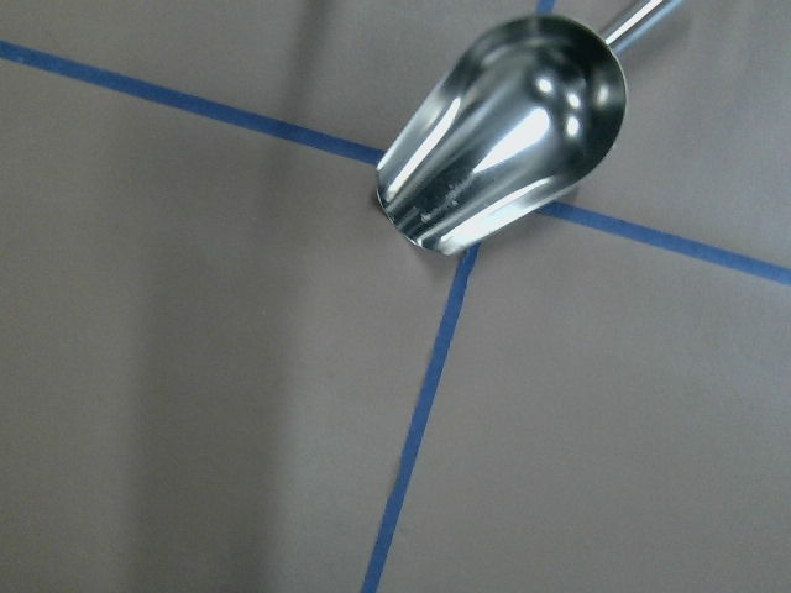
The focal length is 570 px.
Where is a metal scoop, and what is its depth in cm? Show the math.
Pixel: (507, 130)
Edges: (465, 52), (597, 166)
Span in the image = √((597 - 465)² + (166 - 52)²) = 174 px
Physical span ≈ 9.6 cm
Depth = focal length × physical span / span in the image = 570 × 9.6 / 174 = 31.4 cm
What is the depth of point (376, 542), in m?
0.371
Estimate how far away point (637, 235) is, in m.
0.358
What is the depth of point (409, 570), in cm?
37.4
